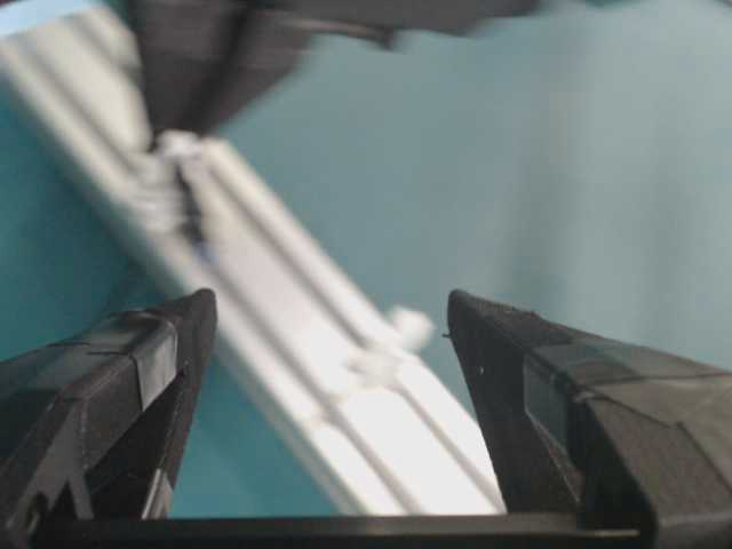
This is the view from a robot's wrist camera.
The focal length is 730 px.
camera depth of the spot at <94, 334>: 117 mm
distant one of the spot at <231, 229>, the spot at <544, 90>: The spot at <544, 90>
the spot at <520, 239> distance from viewpoint: 378 mm
distant one of the spot at <53, 166>, the spot at <693, 281>: The spot at <693, 281>
the spot at <41, 117> camera range: 328 mm
the spot at <94, 334> to the spot at <231, 229> dist: 192 mm
